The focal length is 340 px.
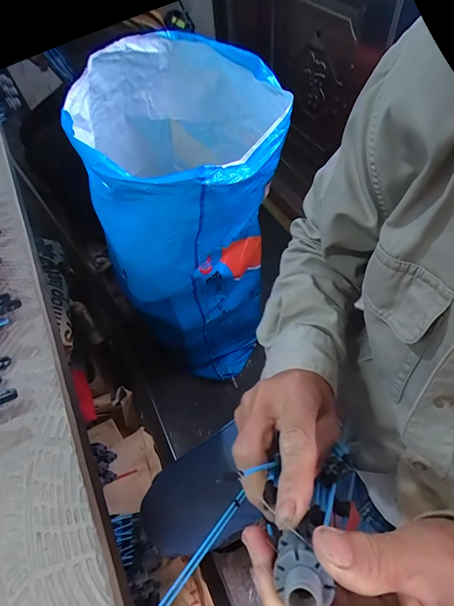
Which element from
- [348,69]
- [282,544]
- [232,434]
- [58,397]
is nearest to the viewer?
[282,544]

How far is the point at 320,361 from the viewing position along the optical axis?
0.927 ft

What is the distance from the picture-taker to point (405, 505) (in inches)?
12.92

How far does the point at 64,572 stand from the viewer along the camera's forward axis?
0.777ft

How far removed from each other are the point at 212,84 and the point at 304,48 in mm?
570

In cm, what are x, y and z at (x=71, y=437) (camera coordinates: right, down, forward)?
(-13.1, 11.3, 28.8)

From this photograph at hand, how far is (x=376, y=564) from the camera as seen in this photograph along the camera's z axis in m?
0.144

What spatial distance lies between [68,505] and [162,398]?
0.750 m

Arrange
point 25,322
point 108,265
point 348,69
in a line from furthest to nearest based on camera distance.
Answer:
point 108,265, point 348,69, point 25,322

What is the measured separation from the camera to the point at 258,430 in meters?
0.205

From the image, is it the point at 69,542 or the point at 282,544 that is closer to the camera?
the point at 282,544

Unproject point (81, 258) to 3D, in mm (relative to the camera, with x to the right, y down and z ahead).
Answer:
(-431, -132, 1013)

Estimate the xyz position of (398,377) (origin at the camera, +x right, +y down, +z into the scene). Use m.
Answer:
(0.138, 0.060, 0.276)

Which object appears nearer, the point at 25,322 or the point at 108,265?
the point at 25,322

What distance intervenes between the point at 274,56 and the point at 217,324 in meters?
0.978

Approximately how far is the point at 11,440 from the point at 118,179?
0.336 metres

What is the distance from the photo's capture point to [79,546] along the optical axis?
0.244 m

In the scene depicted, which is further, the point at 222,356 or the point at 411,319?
the point at 222,356

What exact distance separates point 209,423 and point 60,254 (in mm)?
612

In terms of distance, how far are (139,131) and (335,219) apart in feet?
2.100

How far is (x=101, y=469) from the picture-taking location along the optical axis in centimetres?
72.9

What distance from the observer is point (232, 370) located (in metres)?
1.071

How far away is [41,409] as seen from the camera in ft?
0.987
